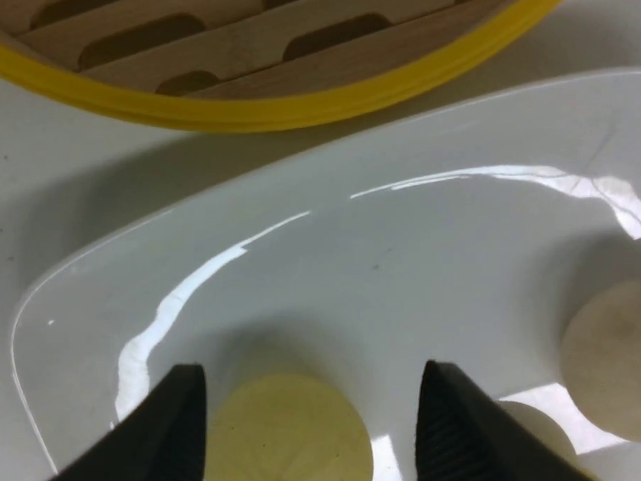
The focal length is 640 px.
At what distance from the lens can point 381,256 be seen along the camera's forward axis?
21.4 cm

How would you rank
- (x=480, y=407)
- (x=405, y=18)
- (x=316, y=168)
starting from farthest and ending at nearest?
1. (x=316, y=168)
2. (x=405, y=18)
3. (x=480, y=407)

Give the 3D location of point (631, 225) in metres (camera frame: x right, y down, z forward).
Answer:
(0.101, -0.005, 0.215)

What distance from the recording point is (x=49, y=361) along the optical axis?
0.217 metres

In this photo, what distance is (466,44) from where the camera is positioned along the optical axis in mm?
146

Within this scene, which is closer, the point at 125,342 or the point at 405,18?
the point at 405,18

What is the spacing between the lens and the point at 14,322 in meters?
0.205

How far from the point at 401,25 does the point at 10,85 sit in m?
0.124

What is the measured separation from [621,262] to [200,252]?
140mm

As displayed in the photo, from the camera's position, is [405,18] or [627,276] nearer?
[405,18]

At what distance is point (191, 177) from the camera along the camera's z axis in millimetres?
210

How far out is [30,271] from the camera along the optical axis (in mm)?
214

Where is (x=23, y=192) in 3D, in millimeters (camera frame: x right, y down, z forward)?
(-99, -16, 209)

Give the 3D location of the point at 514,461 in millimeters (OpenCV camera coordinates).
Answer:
(25, 28, 84)

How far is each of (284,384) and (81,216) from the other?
3.47 inches

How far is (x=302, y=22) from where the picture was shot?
0.177 m

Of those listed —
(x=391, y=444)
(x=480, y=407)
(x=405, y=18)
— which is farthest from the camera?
(x=391, y=444)

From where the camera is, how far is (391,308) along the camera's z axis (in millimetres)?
219

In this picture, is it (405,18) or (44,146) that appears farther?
(44,146)

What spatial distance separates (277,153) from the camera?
0.209 meters

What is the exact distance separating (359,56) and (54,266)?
114 millimetres

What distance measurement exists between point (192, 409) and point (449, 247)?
13.0 cm
